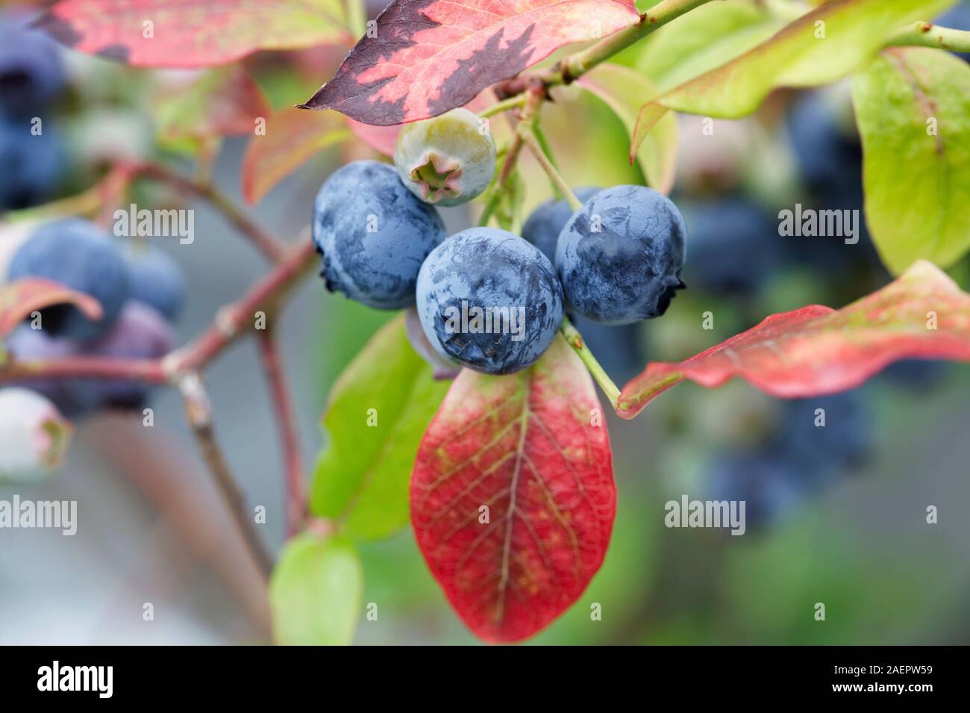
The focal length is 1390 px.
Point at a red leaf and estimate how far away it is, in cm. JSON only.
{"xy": [519, 492], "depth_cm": 15.2}
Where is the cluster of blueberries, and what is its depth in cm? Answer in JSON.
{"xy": [488, 260], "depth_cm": 13.8}
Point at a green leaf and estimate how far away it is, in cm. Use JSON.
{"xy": [374, 436], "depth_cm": 18.6}
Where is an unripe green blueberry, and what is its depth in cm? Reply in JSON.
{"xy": [446, 157], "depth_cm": 14.0}
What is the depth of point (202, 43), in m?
0.172
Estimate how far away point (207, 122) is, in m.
0.201
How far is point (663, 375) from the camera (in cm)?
13.4
